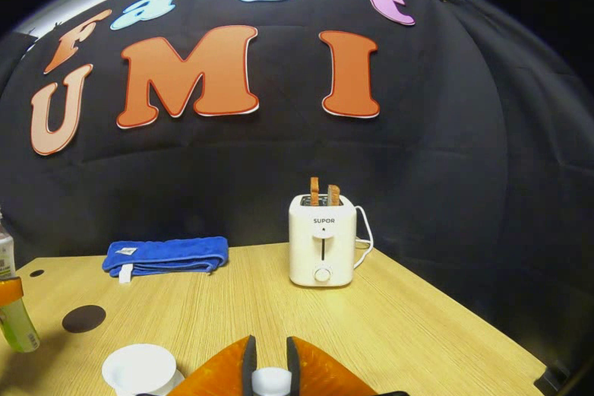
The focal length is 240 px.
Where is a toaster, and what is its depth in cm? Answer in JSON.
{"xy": [321, 223], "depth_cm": 41.7}
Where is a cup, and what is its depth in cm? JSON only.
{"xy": [139, 372], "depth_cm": 17.8}
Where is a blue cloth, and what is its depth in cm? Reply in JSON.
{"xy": [200, 254], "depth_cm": 59.7}
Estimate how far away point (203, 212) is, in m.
0.67
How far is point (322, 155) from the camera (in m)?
0.61
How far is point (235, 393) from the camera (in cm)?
7.6
